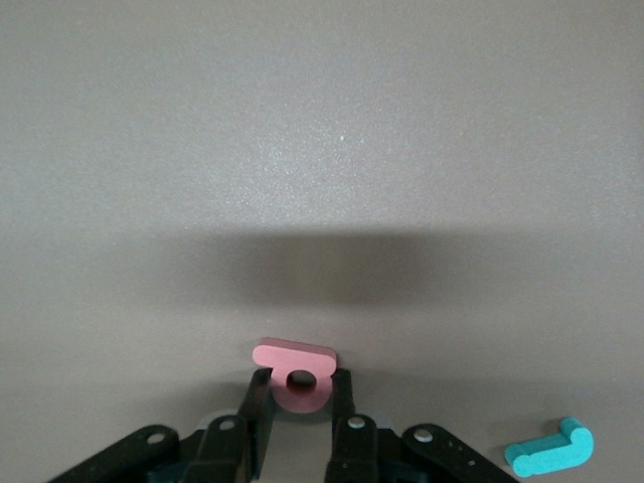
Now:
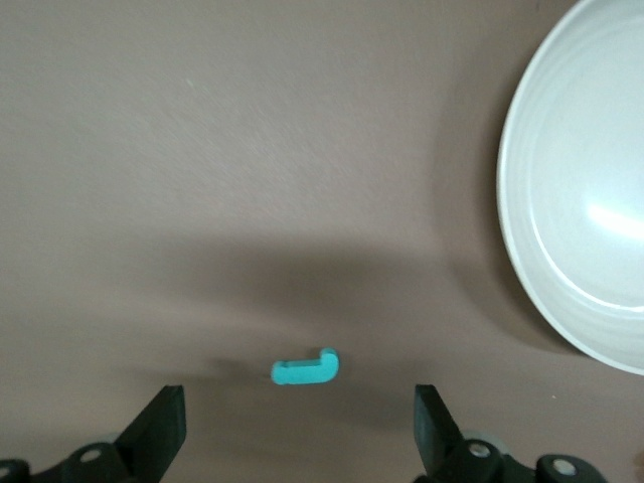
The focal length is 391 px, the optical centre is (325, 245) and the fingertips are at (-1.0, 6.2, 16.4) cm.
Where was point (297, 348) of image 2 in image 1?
[528, 425]
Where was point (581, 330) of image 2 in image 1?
out of view
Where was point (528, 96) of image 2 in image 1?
out of view
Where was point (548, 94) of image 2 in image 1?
out of view
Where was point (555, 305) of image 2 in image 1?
out of view
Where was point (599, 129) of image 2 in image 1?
out of view
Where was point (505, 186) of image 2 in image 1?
out of view
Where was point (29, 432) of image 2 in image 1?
out of view
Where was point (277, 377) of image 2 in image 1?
[520, 469]
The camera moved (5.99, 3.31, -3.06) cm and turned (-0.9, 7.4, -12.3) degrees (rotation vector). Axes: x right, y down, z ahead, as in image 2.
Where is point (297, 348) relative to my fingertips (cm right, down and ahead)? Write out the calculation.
Match in image 1: (528, 425)
Lens distortion: small
Corrected for the turn = (528, 425) rotated by (0.9, -7.4, 12.3) degrees = (428, 441)
Shift in x = 428 - 297 = 131 px
Pixels from centre = 428 - 325 = 103 px
Depth = (focal length * move right - pixels from centre * move ahead) / shift = (391 * 5.99 - 103 * (-3.06)) / 131 = (2342.09 - (-315.18)) / 131 = 2657.27 / 131 = 20.3 cm
Right of the camera = (x - centre x) * depth / focal length = (297 - 325) * 20.3 / 391 = -1.5 cm
Down from the camera = (y - centre y) * depth / focal length = (348 - 245) * 20.3 / 391 = 5.3 cm
From the fingertips = (right, down, depth) - fingertips = (-1.5, 5.3, 20.3) - (-1.0, 6.2, 16.4) = (-0.5, -0.9, 3.9) cm
Would closing now pinch that exact spot? no
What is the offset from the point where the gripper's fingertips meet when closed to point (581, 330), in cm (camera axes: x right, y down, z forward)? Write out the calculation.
Match in image 1: out of view, so can't triangulate
Depth: about 19.8 cm
Right of the camera = (x - centre x) * depth / focal length = (581 - 325) * 19.8 / 391 = 13.0 cm
Down from the camera = (y - centre y) * depth / focal length = (330 - 245) * 19.8 / 391 = 4.3 cm
From the fingertips = (right, down, depth) - fingertips = (13.0, 4.3, 19.8) - (-1.0, 6.2, 16.4) = (14.0, -1.9, 3.4) cm
Would closing now pinch that exact spot? no
